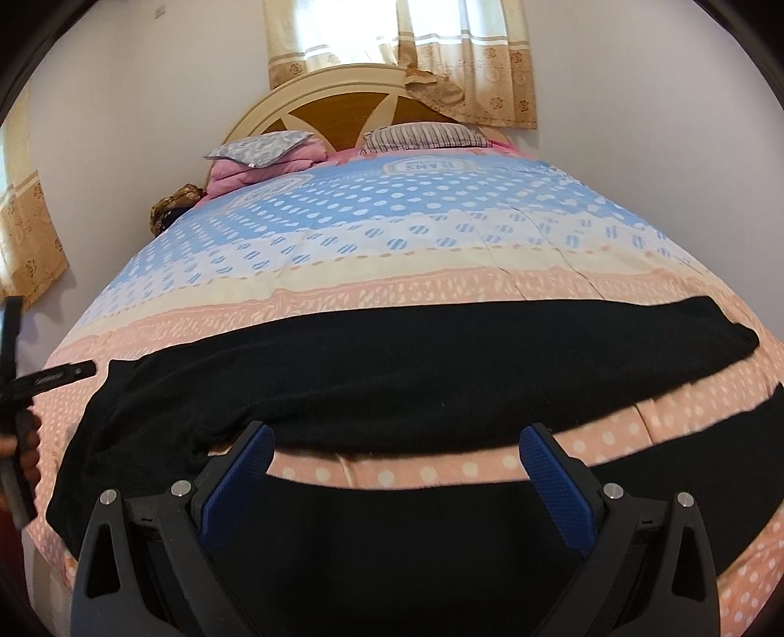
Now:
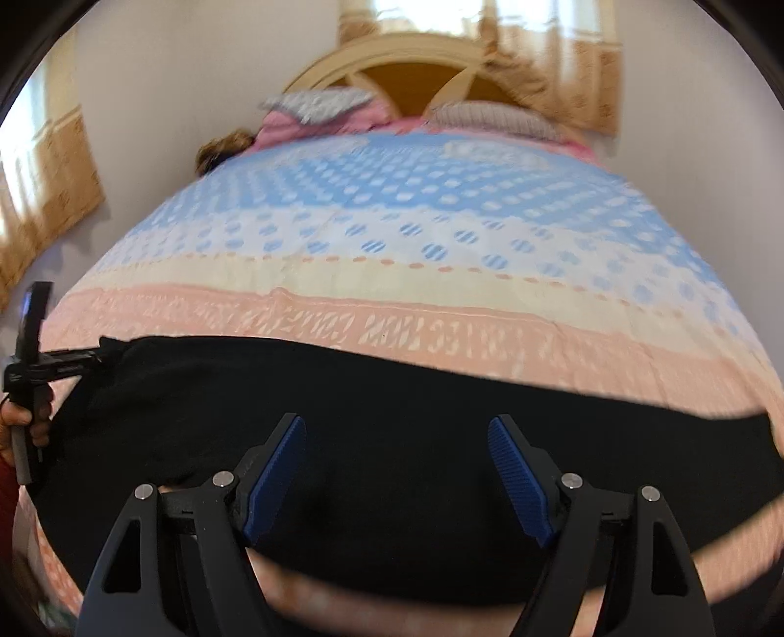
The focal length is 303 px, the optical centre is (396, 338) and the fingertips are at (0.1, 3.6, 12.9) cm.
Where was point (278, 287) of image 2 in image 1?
[278, 288]
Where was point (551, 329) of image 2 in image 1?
[500, 272]
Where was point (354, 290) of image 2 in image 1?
[342, 278]
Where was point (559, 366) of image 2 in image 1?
[512, 292]
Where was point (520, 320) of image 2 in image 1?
[475, 271]
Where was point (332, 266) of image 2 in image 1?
[318, 267]
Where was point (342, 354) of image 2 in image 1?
[350, 312]
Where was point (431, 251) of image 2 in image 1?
[395, 243]
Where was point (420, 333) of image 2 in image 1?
[403, 293]
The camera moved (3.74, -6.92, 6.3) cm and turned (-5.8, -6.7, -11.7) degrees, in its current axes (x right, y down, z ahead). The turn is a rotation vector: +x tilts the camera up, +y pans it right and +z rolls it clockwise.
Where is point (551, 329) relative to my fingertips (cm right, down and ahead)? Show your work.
Match in image 1: (500, 272)
Lens distortion: small
Corrected for the turn = (500, 272) rotated by (5.8, 6.7, 11.7) degrees = (560, 263)
Disparity in y = 263 - 329 = -66 px
Pixels from centre = 263 - 338 = -75 px
Depth = (focal length × move down - pixels from centre × move ahead) / disparity = (303 × (-6.92) - (-75) × 6.3) / (-66) = (-2096.76 - (-472.5)) / (-66) = -1624.26 / (-66) = 24.6 cm
Right of the camera ≈ 13.8 cm
Down from the camera ≈ -0.8 cm
From the fingertips = (right, down, depth) - fingertips = (13.8, -0.8, 24.6) - (0.1, 3.6, 12.9) = (13.7, -4.4, 11.7) cm
If I closed now, would that point be between the fingertips? no
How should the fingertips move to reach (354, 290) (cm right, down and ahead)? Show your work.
Match in image 1: (342, 278)
Lens distortion: small
Corrected for the turn = (342, 278) rotated by (5.8, 6.7, 11.7) degrees = (393, 240)
Disparity in y = 240 - 290 = -50 px
Pixels from centre = 240 - 338 = -98 px
Depth = (focal length × move down - pixels from centre × move ahead) / disparity = (303 × (-6.92) - (-98) × 6.3) / (-50) = (-2096.76 - (-617.4)) / (-50) = -1479.36 / (-50) = 29.6 cm
Right of the camera = (x - centre x) × depth / focal length = (354 - 396) × 29.6 / 303 = -4.1 cm
Down from the camera = (y - centre y) × depth / focal length = (290 - 338) × 29.6 / 303 = -4.7 cm
From the fingertips = (right, down, depth) - fingertips = (-4.1, -4.7, 29.6) - (0.1, 3.6, 12.9) = (-4.2, -8.3, 16.7) cm
If I closed now, would that point be between the fingertips? no
